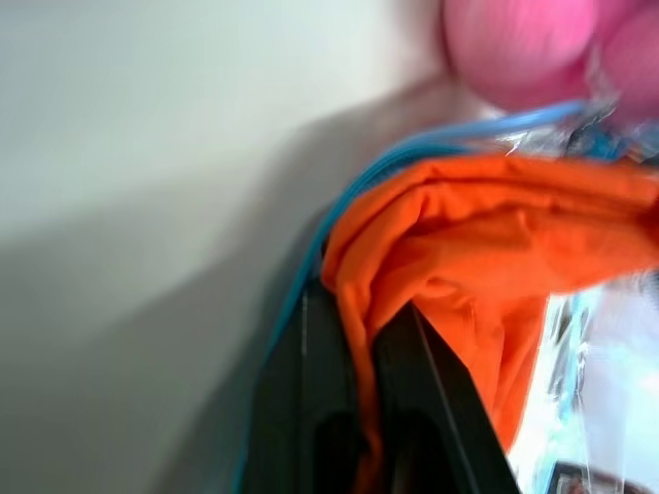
**What is the depth value of the orange cloth seen at <485, 236>?**
0.085 m

**Camera distance of pixel <436, 391>?**
0.060 m

**For this image, determine the depth of pixel <195, 284>.**
0.080 m

**in the picture how much farther away pixel <546, 246> is than pixel <401, 331>**
0.024 m

**What's the range from the camera to pixel <257, 162>?**
0.088 m

**Say the depth of pixel <338, 305>.**
0.069 m

**From the camera's point of view, is pixel <292, 160> more than 0.04 m away?**
yes

**how far away is pixel <292, 160> from the orange cloth seen at <485, 236>**
0.046 m

